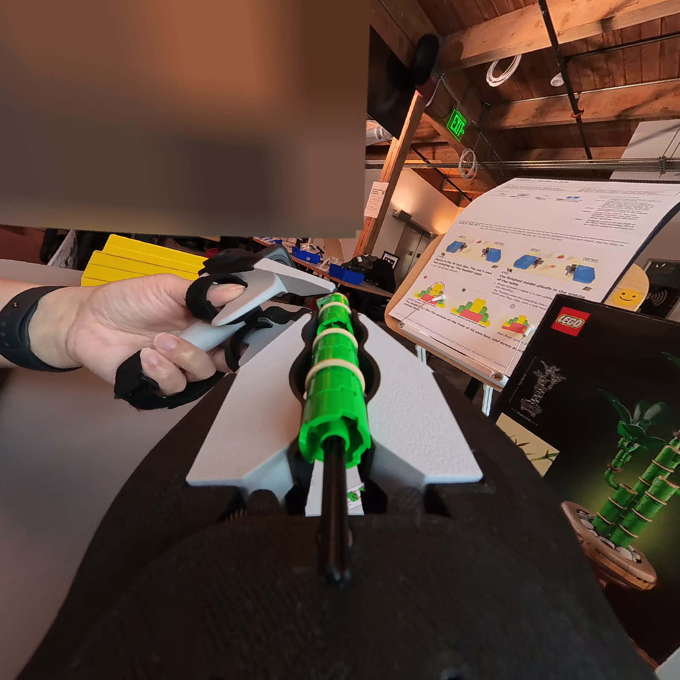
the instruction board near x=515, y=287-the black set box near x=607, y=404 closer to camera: The black set box
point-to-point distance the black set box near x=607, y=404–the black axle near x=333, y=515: 12.4 inches
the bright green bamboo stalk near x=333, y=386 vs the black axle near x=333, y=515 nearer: The black axle
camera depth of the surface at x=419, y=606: 1.7 inches
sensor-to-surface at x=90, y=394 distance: 12.2 inches
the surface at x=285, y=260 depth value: 12.0 inches
